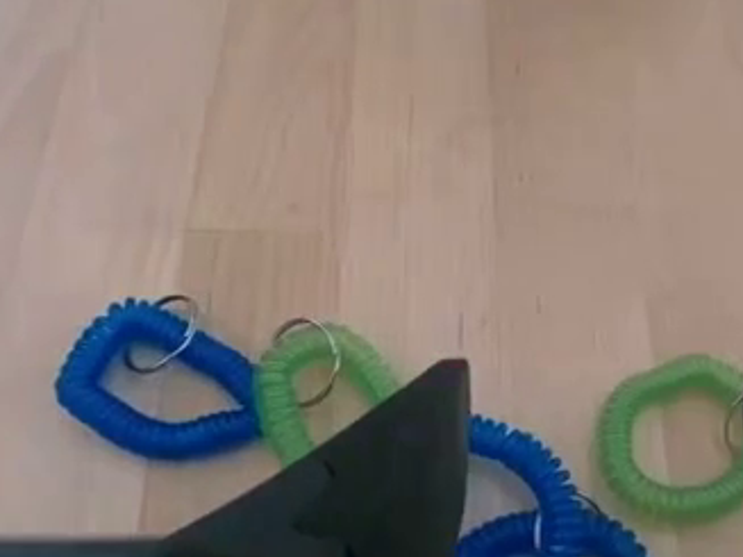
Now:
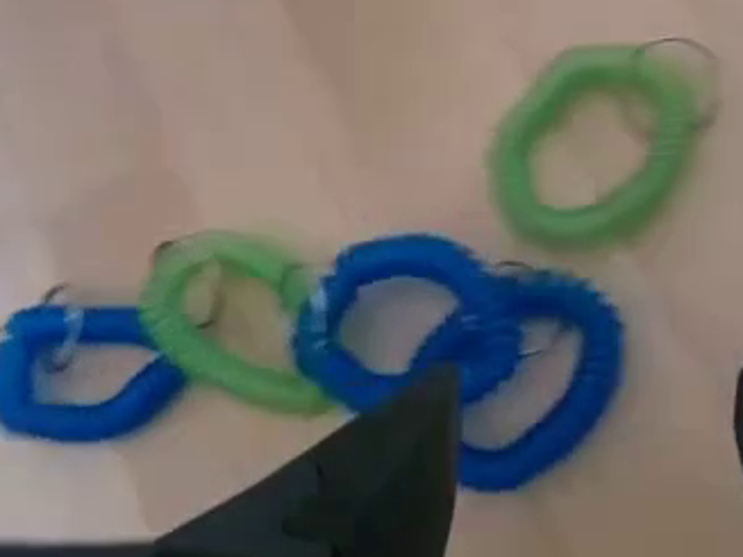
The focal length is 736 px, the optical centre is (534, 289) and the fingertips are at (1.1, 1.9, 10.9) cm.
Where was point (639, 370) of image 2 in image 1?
out of view
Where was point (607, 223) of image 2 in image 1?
[671, 509]
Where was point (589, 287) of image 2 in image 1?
[644, 554]
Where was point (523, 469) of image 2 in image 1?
out of view
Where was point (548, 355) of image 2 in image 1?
out of view
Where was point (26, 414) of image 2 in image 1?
[86, 396]
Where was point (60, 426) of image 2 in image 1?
[111, 421]
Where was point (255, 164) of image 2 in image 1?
[409, 294]
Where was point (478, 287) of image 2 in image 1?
[558, 499]
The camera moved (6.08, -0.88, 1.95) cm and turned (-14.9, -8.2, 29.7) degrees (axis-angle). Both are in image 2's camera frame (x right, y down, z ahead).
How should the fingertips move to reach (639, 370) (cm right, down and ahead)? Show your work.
Match in image 1: out of view, so can't triangulate
Depth by eye ≈ 17.6 cm
Right of the camera = (x - centre x) * depth / focal length = (639 - 534) * 17.6 / 736 = 2.5 cm
Down from the camera = (y - centre y) * depth / focal length = (370 - 289) * 17.6 / 736 = 1.9 cm
From the fingertips = (right, down, depth) - fingertips = (2.5, 1.9, 17.6) - (1.1, 1.9, 10.9) = (1.4, 0.0, 6.7) cm
Between the fingers? no
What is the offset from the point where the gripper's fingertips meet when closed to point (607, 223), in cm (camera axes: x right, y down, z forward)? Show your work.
Match in image 1: (671, 509)
Lens distortion: small
Without the rotation = (671, 509) rotated by (14.9, 8.2, -29.7) degrees = (819, 200)
Disparity in x = 819 - 607 = 212 px
Pixels from centre = 819 - 534 = 285 px
Depth = (focal length * move right - pixels from centre * move ahead) / disparity = (736 * 6.08 - 285 * 1.95) / 212 = (4474.88 - 555.75) / 212 = 3919.13 / 212 = 18.5 cm
Right of the camera = (x - centre x) * depth / focal length = (607 - 534) * 18.5 / 736 = 1.8 cm
Down from the camera = (y - centre y) * depth / focal length = (223 - 289) * 18.5 / 736 = -1.7 cm
From the fingertips = (right, down, depth) - fingertips = (1.8, -1.7, 18.5) - (1.1, 1.9, 10.9) = (0.7, -3.6, 7.6) cm
Between the fingers? no
